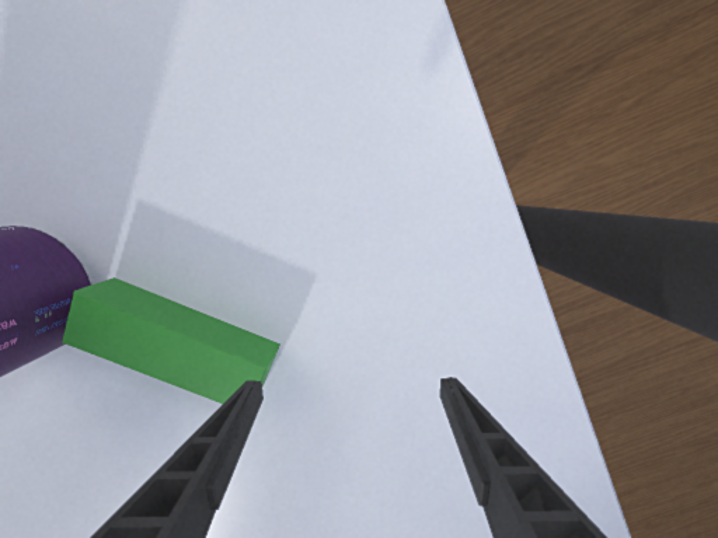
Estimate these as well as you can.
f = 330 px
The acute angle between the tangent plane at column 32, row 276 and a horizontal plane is 90 deg.
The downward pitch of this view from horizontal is 77 deg.
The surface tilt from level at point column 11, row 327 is 90 deg.
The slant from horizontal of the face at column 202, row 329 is 90 deg.
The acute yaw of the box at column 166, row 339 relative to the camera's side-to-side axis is 23 deg.
